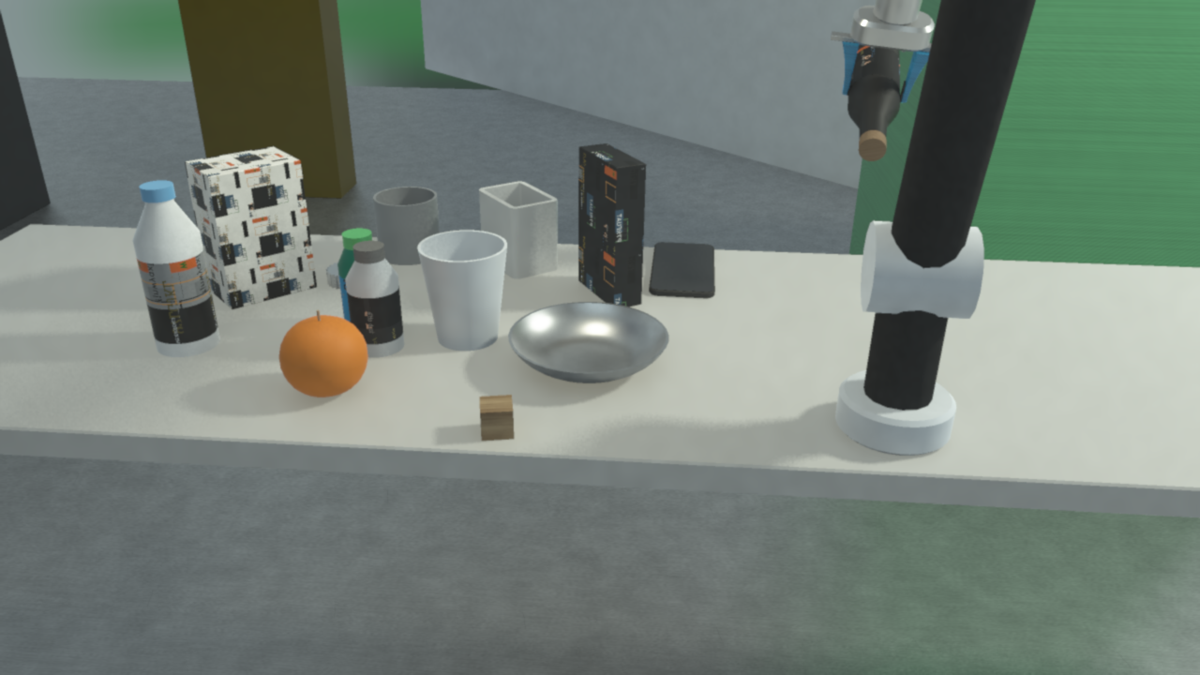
- est. length of the bottle located at (x=173, y=275): 177 millimeters
